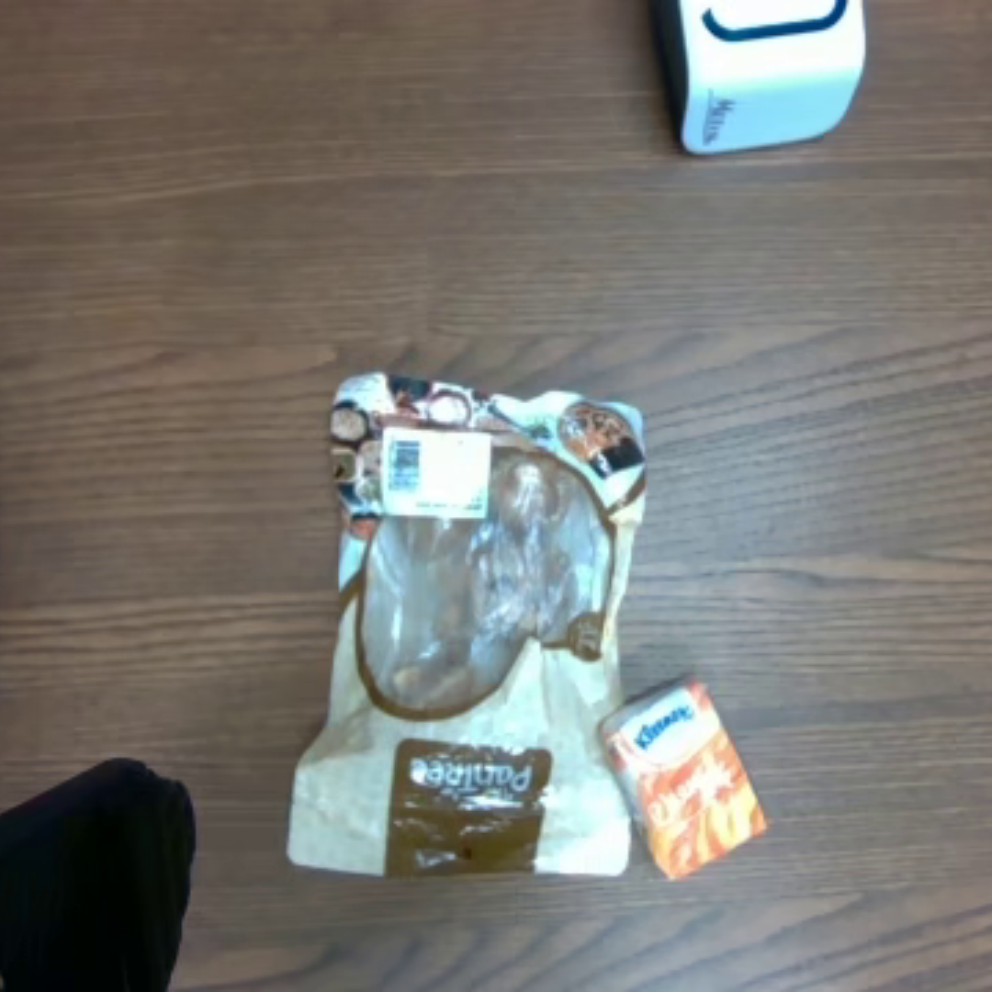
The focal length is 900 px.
Tool tip moves 10 cm along its heading. Still short of the white label seen at 434,458 afterwards? Answer: yep
For the next grasp on the bag seen at 453,783, shift left or shift right? Answer: left
The bag seen at 453,783: still ahead of the fingertips after they advance 39 cm in the direction they face? Answer: nope
